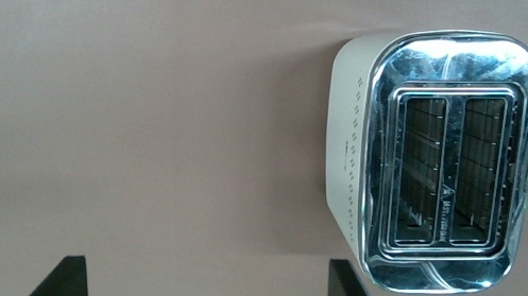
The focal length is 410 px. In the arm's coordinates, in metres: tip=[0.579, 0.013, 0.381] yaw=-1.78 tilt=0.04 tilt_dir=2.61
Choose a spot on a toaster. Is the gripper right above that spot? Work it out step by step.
Toaster: pixel (432, 110)
Going straight down, the gripper lands at: (231, 118)
Offset right in the image ≈ 0.186 m
Offset up in the image ≈ 0.032 m
Image right, in the arm's axes = (cos(yaw), sin(yaw)) = (cos(-1.78), sin(-1.78)) = (-0.208, -0.978)
Image up, in the arm's axes = (-sin(yaw), cos(yaw)) = (0.978, -0.208)
Move = offset right × image right + offset up × image up = 0.186 × (-0.208, -0.978) + 0.032 × (0.978, -0.208) = (-0.007, -0.189) m
Target = tip + move = (0.579, 0.013) + (-0.007, -0.189) = (0.572, -0.176) m
Distance to move = √((-0.007)² + (-0.189)²) = 0.189 m
Lined up (within 0.02 m)? 0.189 ≥ 0.02, so no
